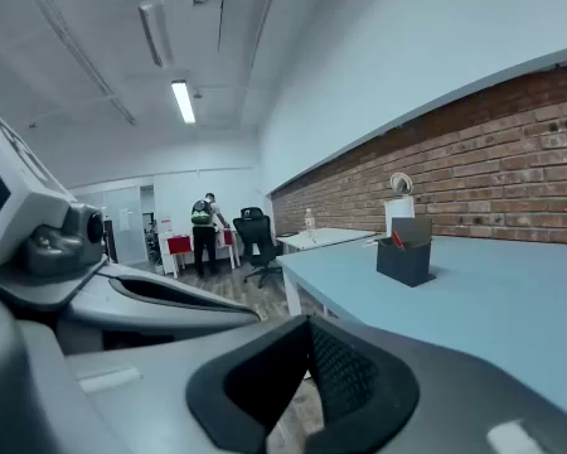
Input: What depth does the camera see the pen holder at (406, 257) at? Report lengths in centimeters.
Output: I'd estimate 40 centimeters.
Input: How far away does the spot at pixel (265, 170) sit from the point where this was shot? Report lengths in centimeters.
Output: It's 392 centimeters away.
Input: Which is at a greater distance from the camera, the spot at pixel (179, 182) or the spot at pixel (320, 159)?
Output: The spot at pixel (179, 182), by depth.
